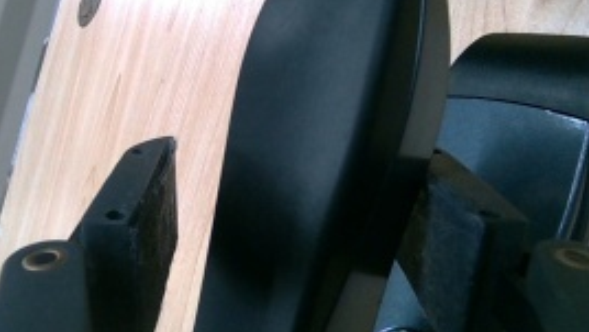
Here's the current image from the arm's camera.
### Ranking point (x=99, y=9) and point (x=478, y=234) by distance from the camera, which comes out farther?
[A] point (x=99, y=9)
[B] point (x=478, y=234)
A

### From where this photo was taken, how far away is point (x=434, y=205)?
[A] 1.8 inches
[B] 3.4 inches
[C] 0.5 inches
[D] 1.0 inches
B

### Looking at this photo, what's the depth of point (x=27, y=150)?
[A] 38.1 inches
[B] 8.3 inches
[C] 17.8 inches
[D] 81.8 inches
C

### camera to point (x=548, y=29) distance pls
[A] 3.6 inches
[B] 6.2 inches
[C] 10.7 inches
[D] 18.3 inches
B

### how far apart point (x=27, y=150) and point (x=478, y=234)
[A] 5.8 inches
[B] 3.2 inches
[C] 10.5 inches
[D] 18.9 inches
D

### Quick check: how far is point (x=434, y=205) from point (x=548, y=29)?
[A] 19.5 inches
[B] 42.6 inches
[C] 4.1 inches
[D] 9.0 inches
C

